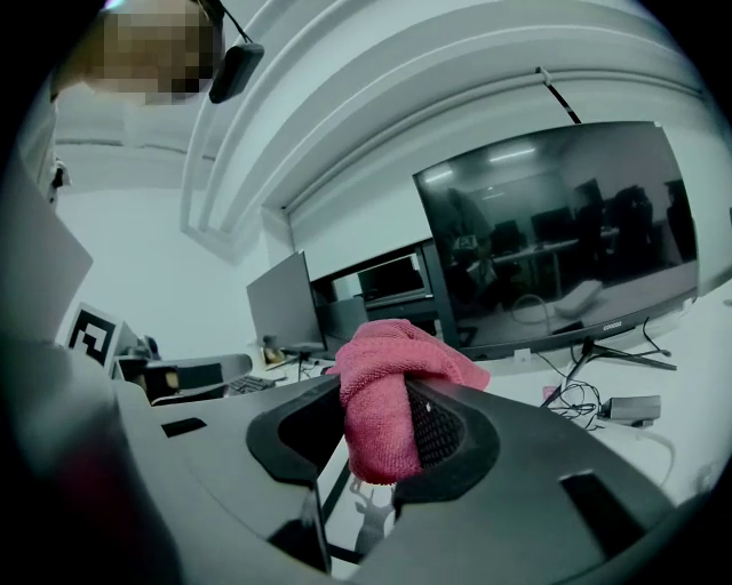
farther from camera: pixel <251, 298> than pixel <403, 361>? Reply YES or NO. YES
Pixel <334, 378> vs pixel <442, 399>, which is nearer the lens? pixel <442, 399>
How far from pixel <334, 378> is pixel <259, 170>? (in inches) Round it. 54 in
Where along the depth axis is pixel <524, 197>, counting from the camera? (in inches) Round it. 8 in
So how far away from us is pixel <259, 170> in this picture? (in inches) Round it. 35 in
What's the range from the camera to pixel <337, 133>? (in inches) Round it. 25 in
